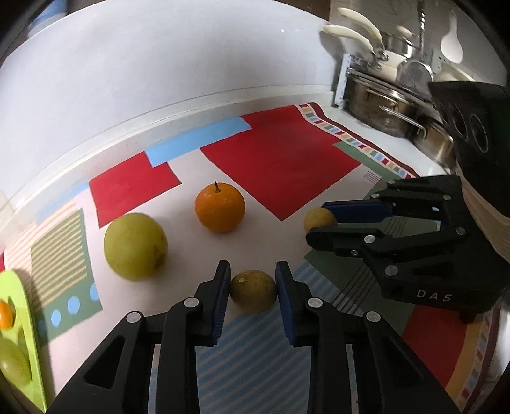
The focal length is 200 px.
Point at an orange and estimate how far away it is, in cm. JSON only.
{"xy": [220, 209], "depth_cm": 14.5}
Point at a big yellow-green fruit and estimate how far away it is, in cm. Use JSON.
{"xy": [135, 240], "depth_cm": 10.7}
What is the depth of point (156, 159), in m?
0.218
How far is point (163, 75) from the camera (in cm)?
18.9
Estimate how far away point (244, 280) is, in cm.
10.6
